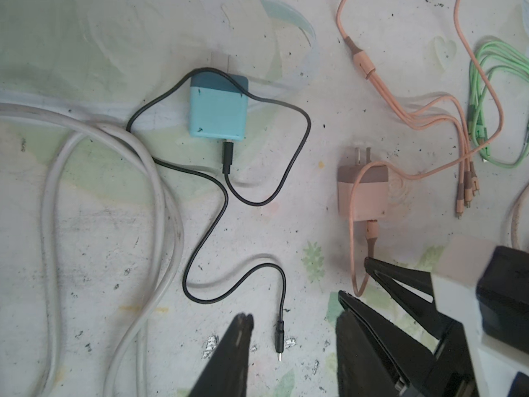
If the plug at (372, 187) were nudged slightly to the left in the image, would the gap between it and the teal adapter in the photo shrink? Yes.
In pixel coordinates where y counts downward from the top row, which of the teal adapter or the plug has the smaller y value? The teal adapter.
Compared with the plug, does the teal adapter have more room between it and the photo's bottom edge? Yes.
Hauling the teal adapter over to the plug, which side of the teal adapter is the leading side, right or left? Right.
